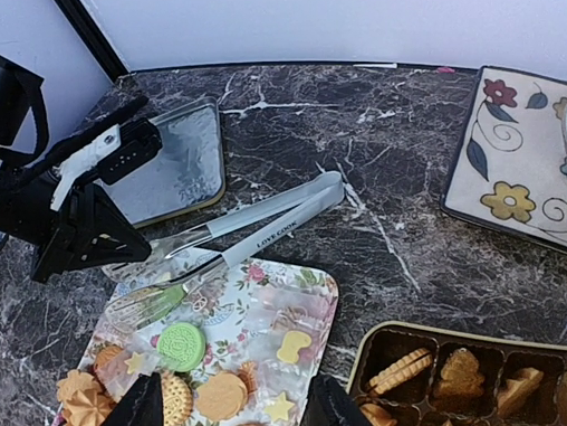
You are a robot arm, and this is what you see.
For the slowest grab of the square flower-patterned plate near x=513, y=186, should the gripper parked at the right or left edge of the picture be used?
Left.
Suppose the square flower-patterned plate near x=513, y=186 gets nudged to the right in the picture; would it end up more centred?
No.
